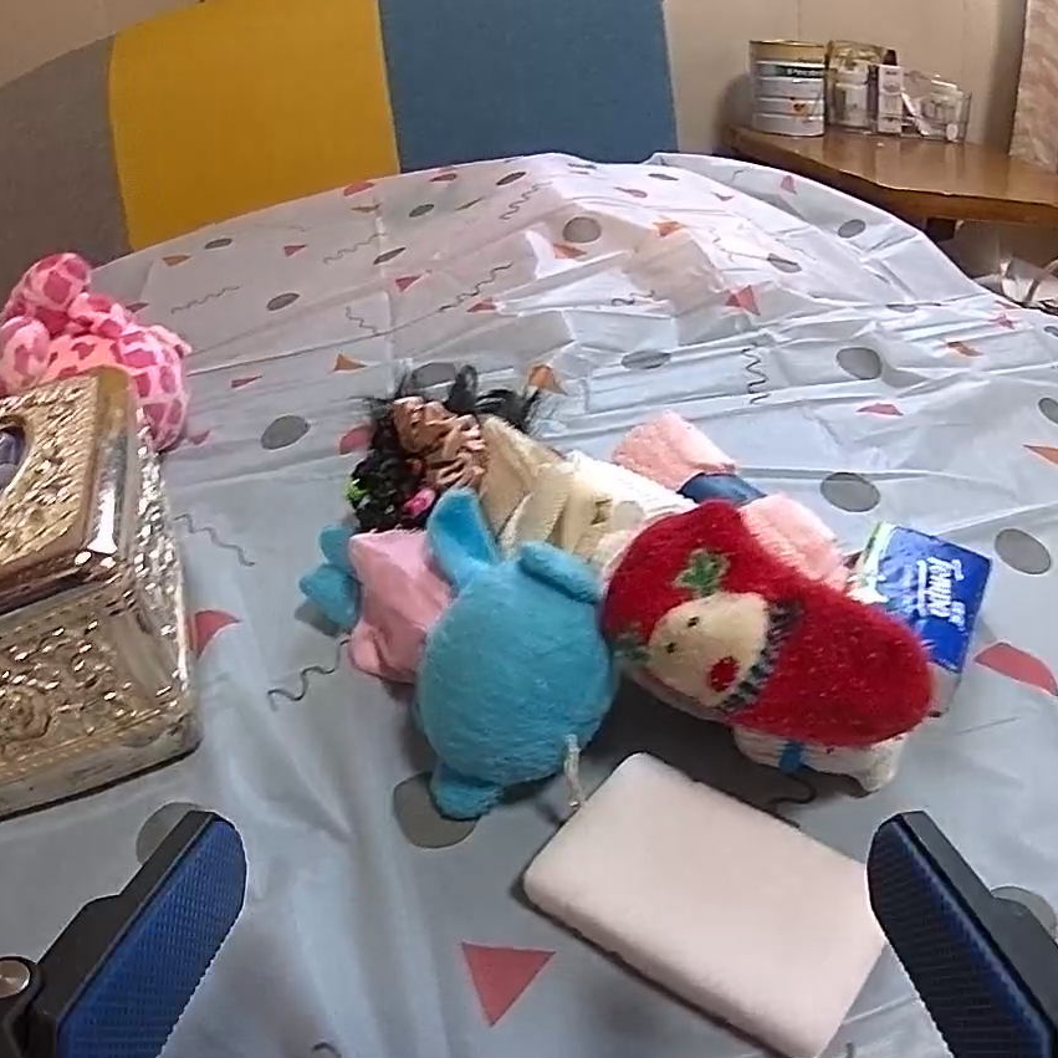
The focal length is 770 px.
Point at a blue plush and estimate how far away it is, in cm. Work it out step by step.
Pixel: (506, 668)
Edges: (422, 652), (614, 667)
Apparent size = sqrt((614 - 422)^2 + (667 - 652)^2) = 193 px
True size ≈ 5.8 cm
Depth = focal length * true size / apparent size = 770 * 5.8 / 193 = 23.1 cm
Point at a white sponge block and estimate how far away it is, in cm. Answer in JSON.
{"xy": [705, 904], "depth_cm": 19.4}
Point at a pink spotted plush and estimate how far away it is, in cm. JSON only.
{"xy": [90, 345], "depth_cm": 36.1}
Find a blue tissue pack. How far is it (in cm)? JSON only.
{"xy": [935, 593], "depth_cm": 26.3}
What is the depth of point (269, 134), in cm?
80.2
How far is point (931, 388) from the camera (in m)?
0.424
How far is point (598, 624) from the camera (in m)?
0.224
